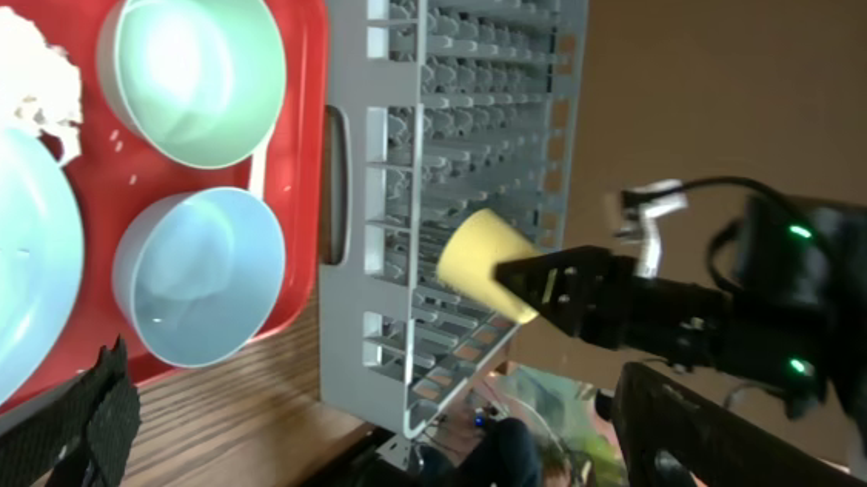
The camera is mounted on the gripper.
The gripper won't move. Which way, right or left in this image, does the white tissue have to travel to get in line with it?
right
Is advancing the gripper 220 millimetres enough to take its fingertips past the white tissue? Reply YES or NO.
YES
